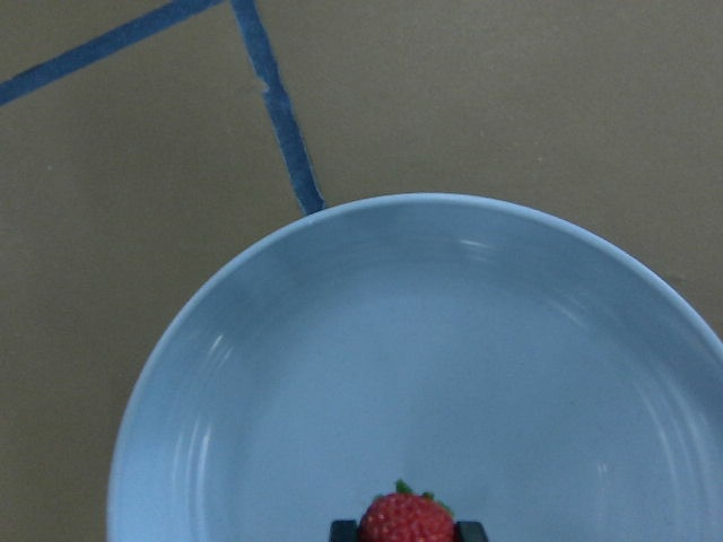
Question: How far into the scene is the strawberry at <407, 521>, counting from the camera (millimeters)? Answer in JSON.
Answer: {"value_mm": 142}

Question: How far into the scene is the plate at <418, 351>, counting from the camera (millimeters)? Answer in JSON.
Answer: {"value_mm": 180}

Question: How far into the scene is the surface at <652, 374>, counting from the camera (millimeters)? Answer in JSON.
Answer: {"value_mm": 164}

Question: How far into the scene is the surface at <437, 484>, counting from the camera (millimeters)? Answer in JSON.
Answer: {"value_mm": 176}

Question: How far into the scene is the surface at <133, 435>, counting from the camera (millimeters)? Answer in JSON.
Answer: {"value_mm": 172}

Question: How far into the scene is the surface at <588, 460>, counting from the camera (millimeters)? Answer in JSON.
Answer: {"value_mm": 169}

